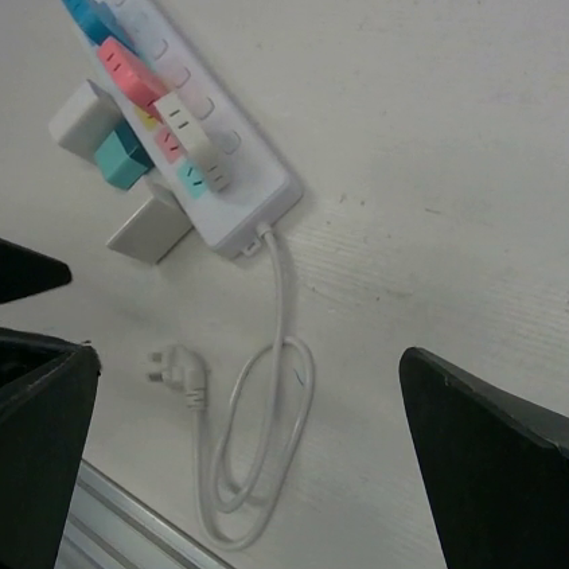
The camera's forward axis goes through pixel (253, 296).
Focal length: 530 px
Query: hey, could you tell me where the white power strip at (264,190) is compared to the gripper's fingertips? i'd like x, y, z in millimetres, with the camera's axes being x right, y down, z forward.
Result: (9, -92, 222)
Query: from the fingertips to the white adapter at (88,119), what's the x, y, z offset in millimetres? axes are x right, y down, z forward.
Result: (-138, -168, 298)
